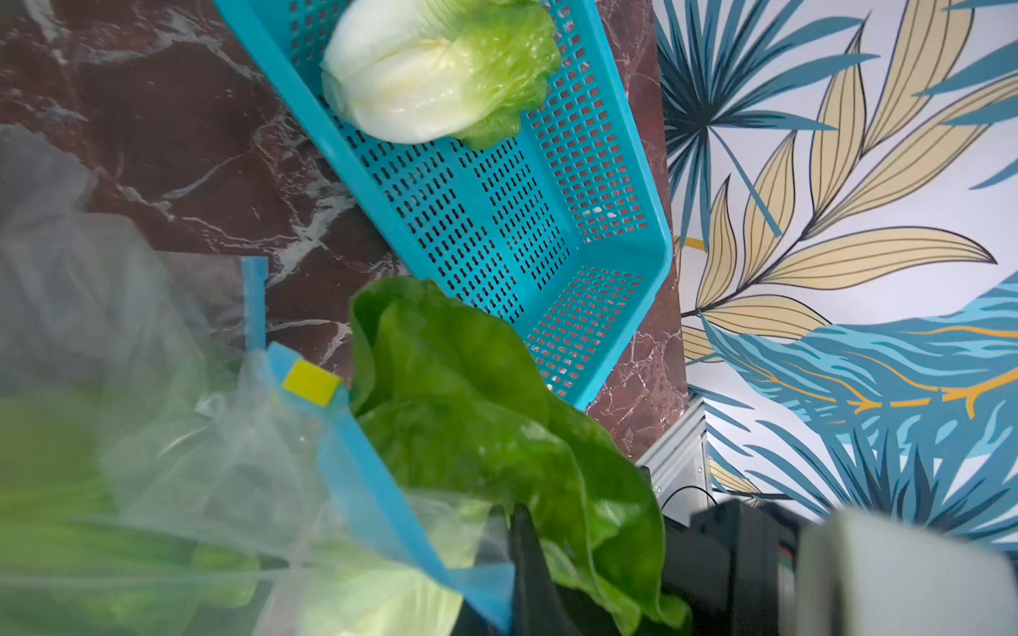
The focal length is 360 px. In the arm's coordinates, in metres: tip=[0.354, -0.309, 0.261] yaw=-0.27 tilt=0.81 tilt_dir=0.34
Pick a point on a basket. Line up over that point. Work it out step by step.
Basket: at (532, 223)
Where the gripper would land: (309, 376)
Offset right in the image ≈ 0.228 m
Offset up in the image ≈ 0.136 m
Image right, in the arm's axes = (cos(yaw), sin(yaw)) = (cos(-0.27), sin(-0.27)) = (0.964, -0.267)
Image up, in the arm's axes = (-sin(yaw), cos(yaw)) = (0.267, 0.964)
Move = offset right * image right + offset up * image up = 0.228 * (0.964, -0.267) + 0.136 * (0.267, 0.964) = (0.256, 0.070) m
Goal = tip + move = (0.354, -0.309) + (0.256, 0.070) = (0.610, -0.239) m
Distance to move = sqrt(0.256^2 + 0.070^2) = 0.265 m
Lined up already (within 0.02 m)? 0.265 >= 0.02, so no
